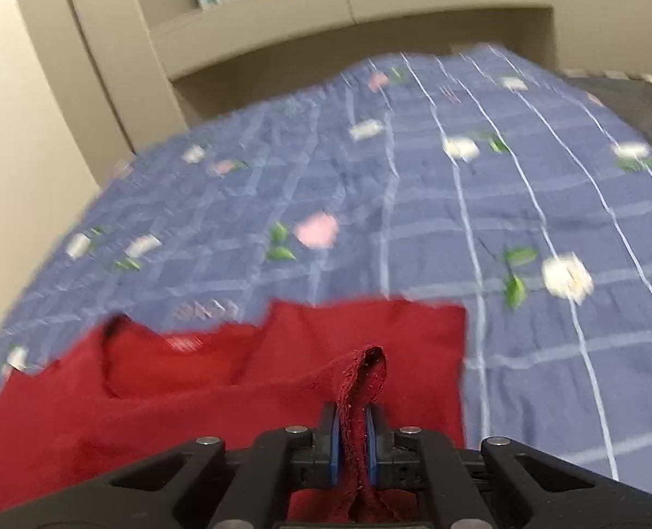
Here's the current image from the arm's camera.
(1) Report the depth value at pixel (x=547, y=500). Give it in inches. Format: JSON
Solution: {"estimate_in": 2.1}
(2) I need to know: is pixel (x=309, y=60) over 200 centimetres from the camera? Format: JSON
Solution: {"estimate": false}
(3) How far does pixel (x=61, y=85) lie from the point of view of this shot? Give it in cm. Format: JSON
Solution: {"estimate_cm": 131.9}
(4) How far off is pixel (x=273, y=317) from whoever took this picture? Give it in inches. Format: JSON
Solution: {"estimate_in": 12.2}
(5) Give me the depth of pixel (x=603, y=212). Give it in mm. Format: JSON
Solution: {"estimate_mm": 292}
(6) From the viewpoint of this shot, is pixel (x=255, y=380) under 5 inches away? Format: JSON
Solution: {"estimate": false}
